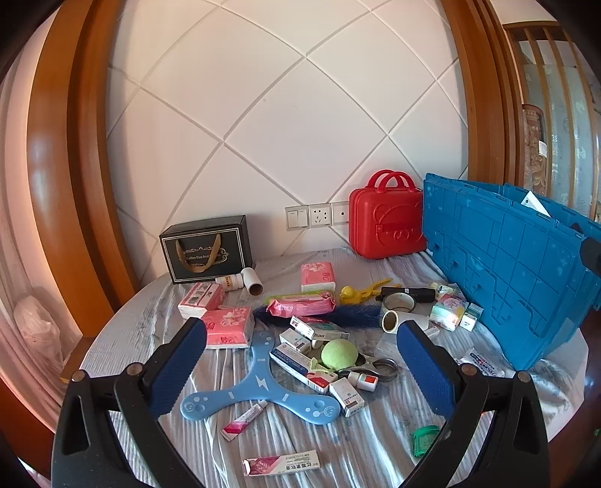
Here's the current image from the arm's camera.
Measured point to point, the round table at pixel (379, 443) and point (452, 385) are 304 mm apart.
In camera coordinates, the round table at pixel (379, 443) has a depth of 241 mm.
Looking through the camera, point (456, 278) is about 535 mm away.
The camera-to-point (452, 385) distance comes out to 59 mm.
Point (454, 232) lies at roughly 486 mm from the camera.
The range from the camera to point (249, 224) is 795 mm.
